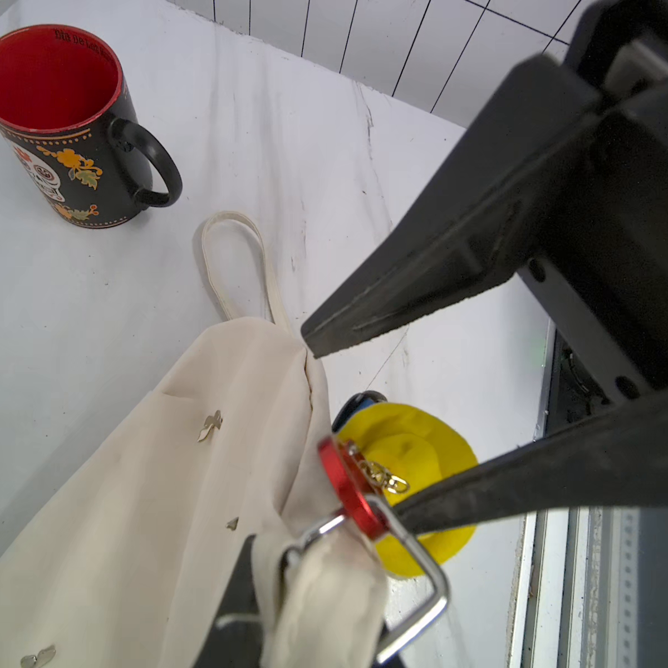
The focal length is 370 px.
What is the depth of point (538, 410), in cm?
36.2
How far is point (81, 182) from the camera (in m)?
0.300
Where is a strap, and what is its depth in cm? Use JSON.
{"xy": [236, 216], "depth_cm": 37.6}
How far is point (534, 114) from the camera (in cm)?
6.4
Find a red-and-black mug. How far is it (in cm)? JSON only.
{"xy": [50, 87], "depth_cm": 31.0}
